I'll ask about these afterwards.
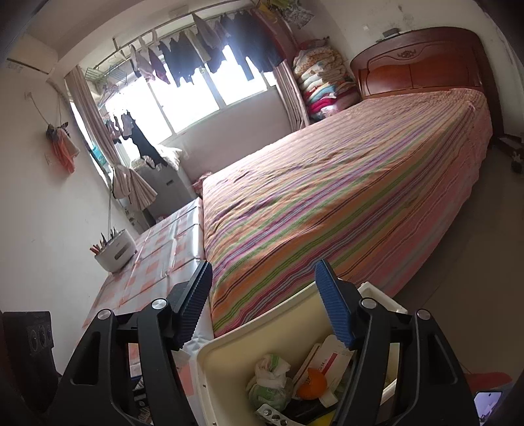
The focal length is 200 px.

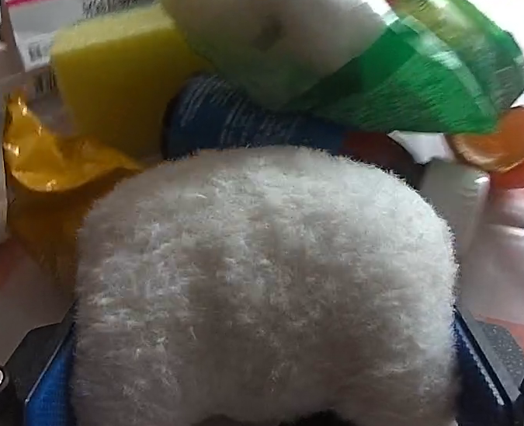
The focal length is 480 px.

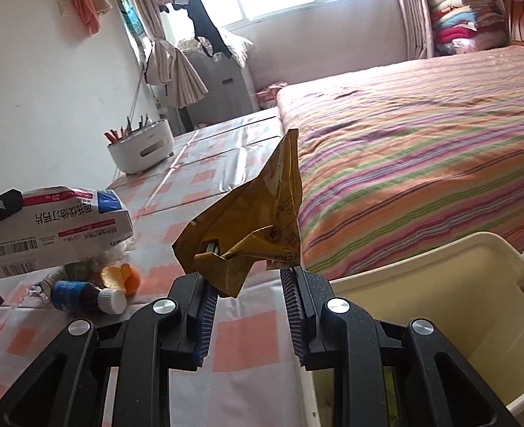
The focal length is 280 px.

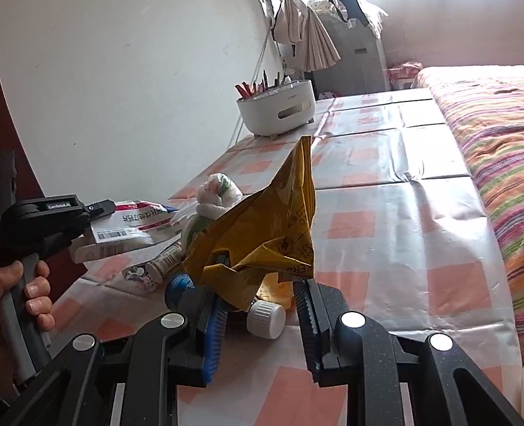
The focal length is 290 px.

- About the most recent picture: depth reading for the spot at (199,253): 0.12 metres
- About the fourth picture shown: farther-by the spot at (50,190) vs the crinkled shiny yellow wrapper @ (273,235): 0.42 metres
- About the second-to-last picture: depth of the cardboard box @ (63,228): 0.18 metres
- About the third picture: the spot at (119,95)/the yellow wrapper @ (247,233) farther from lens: the spot at (119,95)
